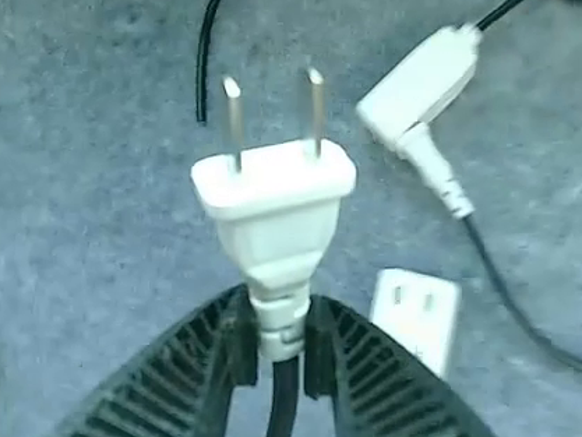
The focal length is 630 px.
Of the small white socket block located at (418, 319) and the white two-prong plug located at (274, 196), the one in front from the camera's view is the white two-prong plug.
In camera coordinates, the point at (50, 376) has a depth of 309 mm.
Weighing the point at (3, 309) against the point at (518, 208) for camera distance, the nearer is the point at (518, 208).
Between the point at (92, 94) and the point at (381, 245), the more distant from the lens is the point at (92, 94).
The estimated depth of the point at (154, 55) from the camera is 306 mm.
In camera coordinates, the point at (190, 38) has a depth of 301 mm.
